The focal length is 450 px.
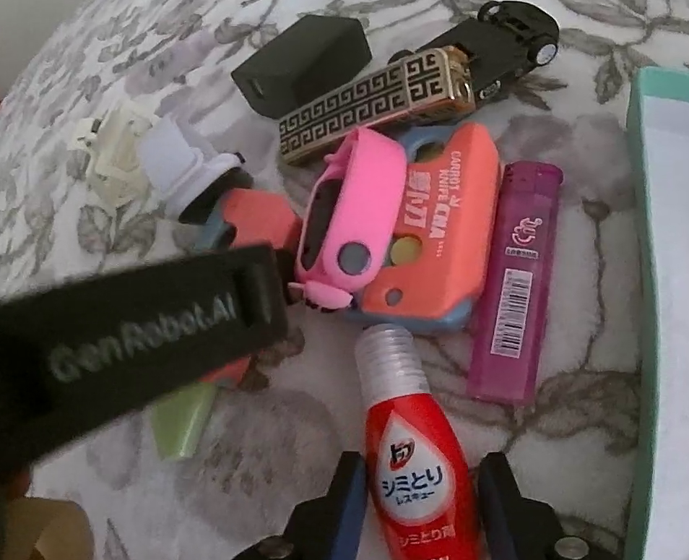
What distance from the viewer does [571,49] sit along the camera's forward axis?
160 mm

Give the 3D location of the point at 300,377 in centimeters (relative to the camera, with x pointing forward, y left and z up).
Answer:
(14.6, 1.5, -3.2)

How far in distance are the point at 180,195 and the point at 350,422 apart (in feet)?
0.323

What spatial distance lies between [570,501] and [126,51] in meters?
0.452

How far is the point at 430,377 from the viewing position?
0.130m

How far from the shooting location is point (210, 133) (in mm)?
218

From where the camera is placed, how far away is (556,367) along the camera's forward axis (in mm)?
117

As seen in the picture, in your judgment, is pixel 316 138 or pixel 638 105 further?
pixel 316 138

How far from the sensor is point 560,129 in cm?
14.7

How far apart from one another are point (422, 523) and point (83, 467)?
16.4 centimetres

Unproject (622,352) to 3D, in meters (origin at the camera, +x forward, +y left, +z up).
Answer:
(0.111, -0.081, -0.019)

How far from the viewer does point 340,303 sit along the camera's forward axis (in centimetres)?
12.2

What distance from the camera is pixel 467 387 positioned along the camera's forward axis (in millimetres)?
118

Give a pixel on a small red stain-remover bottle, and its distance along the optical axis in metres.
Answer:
[422,482], 0.100 metres

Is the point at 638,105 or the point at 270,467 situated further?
the point at 270,467

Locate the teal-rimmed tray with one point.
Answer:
(651, 200)

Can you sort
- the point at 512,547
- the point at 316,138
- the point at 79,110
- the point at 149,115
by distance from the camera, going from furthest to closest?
the point at 79,110, the point at 149,115, the point at 316,138, the point at 512,547

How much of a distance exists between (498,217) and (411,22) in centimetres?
13.5

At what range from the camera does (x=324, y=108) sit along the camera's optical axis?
15.6 cm

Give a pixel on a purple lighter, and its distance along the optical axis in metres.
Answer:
(516, 280), 0.121 metres
